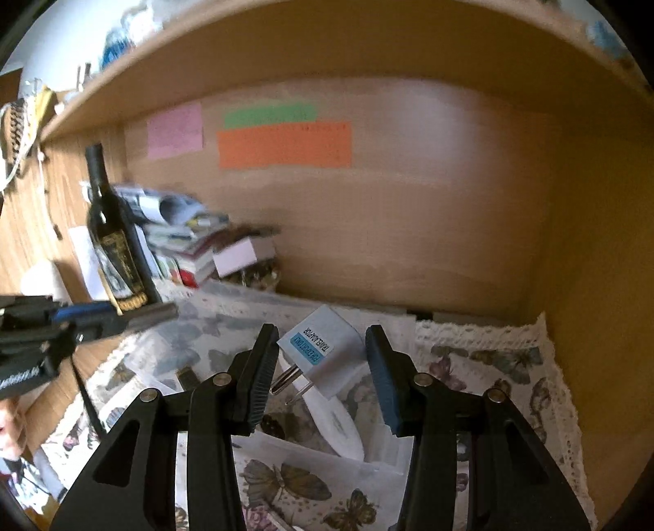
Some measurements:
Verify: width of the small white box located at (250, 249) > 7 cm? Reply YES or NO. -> NO
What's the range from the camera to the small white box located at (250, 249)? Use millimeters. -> The camera is 332 mm from the small white box located at (250, 249).
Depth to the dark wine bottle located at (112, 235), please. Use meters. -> I'd estimate 0.244 m.
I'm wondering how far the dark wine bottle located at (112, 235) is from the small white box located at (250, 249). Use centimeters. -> Just about 19.8 cm.
